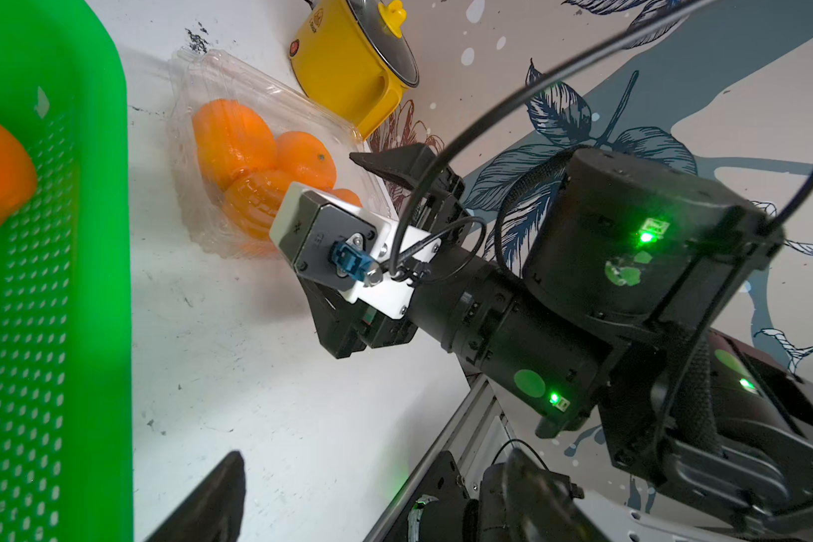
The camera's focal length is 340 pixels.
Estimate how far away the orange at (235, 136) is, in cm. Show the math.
Actual size: about 6.7 cm
Edges: (197, 155), (266, 123)
Size in pixels = sqrt((266 - 197)^2 + (155 - 123)^2) = 76 px
Depth = focal length * actual size / size in pixels = 340 * 6.7 / 76 = 30.0 cm
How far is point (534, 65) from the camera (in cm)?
47.6
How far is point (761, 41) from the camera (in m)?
0.349
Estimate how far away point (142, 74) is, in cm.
29.8
